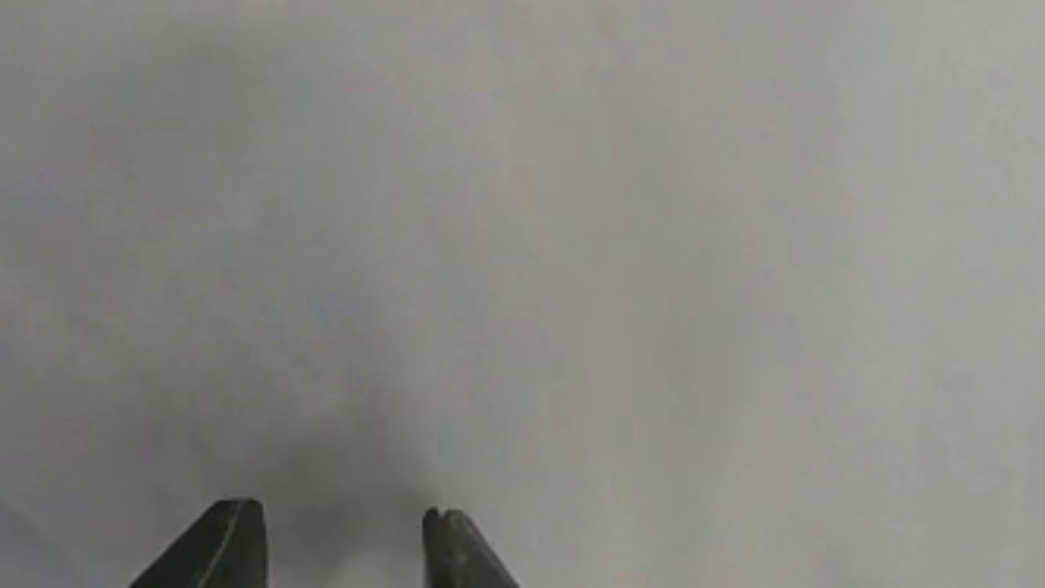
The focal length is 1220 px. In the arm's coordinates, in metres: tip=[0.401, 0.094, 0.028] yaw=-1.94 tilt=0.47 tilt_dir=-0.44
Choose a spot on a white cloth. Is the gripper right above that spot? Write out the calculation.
White cloth: pixel (711, 79)
Spot straight below the gripper: (340, 465)
Gap right in the picture: about 0.045 m
Gap up in the picture: about 0.052 m
Picture right, in the arm's axes = (cos(yaw), sin(yaw)) = (cos(-1.94), sin(-1.94)) = (-0.361, -0.933)
Picture up, in the arm's axes = (-sin(yaw), cos(yaw)) = (0.933, -0.361)
Move = gap right * picture right + gap up * picture up = 0.045 * (-0.361, -0.933) + 0.052 * (0.933, -0.361) = (0.032, -0.061) m
Target = tip + move = (0.401, 0.094) + (0.032, -0.061) = (0.433, 0.033) m
Length of the move = sqrt(0.032^2 + (-0.061)^2) = 0.069 m
Lined up (within 0.02 m)? 0.069 >= 0.02, so no
